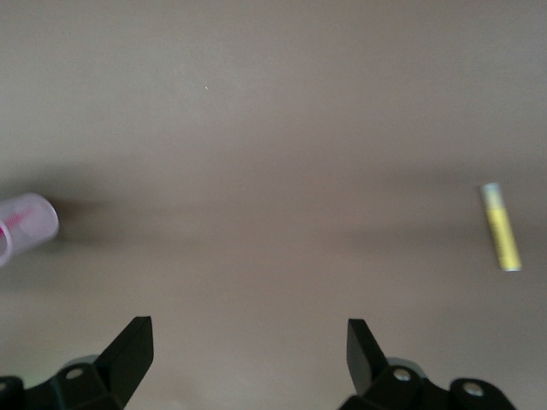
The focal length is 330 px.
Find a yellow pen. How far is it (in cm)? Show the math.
Position in the image: (500, 227)
Opposite edges: (490, 230), (510, 225)
Apparent size = sqrt((510 - 490)^2 + (230 - 225)^2) = 21 px
True size: about 2.8 cm
Depth = focal length * true size / apparent size = 330 * 2.8 / 21 = 44.0 cm
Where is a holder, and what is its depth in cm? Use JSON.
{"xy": [27, 222], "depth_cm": 49.7}
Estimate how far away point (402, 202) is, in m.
0.467
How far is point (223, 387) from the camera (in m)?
0.607
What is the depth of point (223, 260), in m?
0.537
